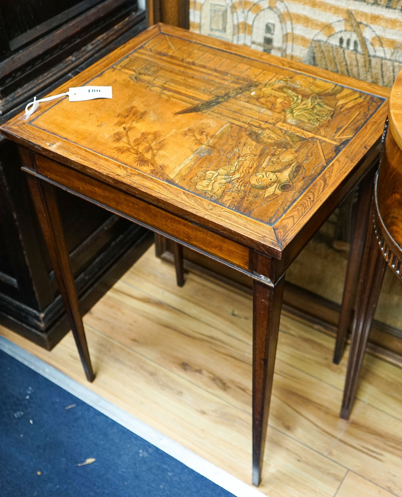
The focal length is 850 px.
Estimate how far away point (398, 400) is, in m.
1.930
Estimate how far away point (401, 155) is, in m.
1.260
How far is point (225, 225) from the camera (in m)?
1.340
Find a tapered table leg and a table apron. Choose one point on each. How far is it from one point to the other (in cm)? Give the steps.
Tapered table leg: at (263, 365), depth ≈ 150.4 cm
Table apron: at (147, 215), depth ≈ 146.9 cm
Difference in the image plane ≈ 33.0 cm
Depth difference = 150.4 − 146.9 = 3.5 cm
Distance = √(difference in the image plane² + depth difference²) = √(33.0² + 3.5²) = 33.2 cm
